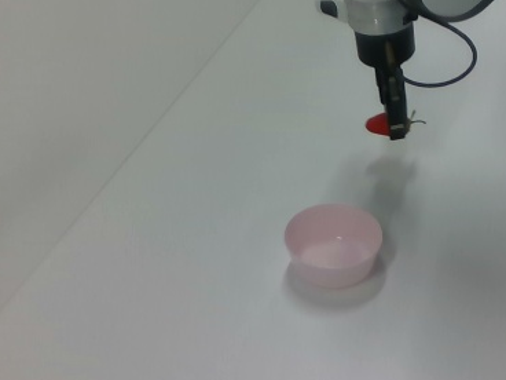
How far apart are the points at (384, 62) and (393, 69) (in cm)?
1.6
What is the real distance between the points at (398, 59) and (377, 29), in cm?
5.7
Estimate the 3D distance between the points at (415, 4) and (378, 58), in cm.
15.2
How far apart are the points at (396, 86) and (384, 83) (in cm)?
1.7
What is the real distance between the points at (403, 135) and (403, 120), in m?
0.056
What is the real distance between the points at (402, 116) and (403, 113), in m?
0.006
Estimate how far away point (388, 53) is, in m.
1.034
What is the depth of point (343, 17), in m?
1.036
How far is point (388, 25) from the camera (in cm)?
100.1
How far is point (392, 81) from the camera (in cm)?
106.1
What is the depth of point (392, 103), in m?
1.048
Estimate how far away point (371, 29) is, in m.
1.008
